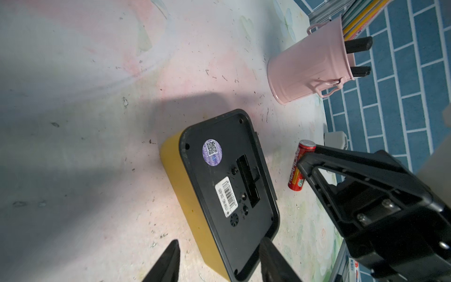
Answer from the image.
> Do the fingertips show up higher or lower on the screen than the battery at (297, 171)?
The fingertips are lower in the picture.
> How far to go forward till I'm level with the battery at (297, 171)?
About 5.7 cm.
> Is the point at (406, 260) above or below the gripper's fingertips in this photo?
In the photo, the point at (406, 260) is below the gripper's fingertips.
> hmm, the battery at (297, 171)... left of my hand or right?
Going by the photo, right.
